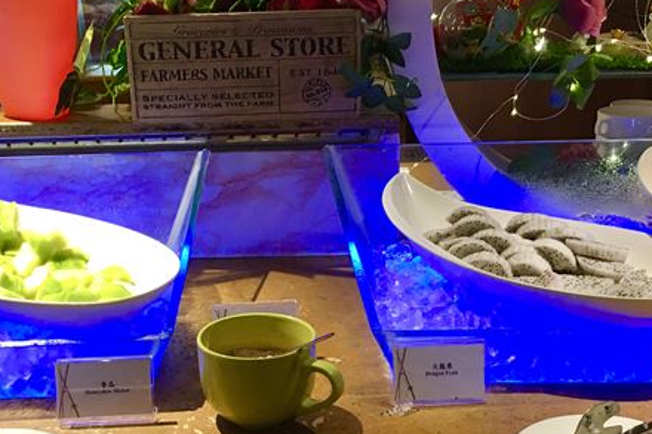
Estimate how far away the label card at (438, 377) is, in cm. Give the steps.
Edge pixels: (393, 374), (485, 374)
Actual span: about 9.0 cm
Apparent span = 485 - 393 = 92 px
Focal length: about 990 px
Depth = focal length * actual span / apparent span = 990 * 9.0 / 92 = 96.8 cm
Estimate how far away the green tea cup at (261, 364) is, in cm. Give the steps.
Edge pixels: (198, 371), (341, 371)
Actual span: about 13.7 cm
Apparent span = 341 - 198 = 143 px
Depth = focal length * actual span / apparent span = 990 * 13.7 / 143 = 94.8 cm
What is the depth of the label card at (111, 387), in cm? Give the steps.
Edge pixels: (56, 392), (153, 393)
Actual span: about 9.4 cm
Apparent span = sqrt((153 - 56)^2 + (393 - 392)^2) = 97 px
Depth = focal length * actual span / apparent span = 990 * 9.4 / 97 = 95.9 cm
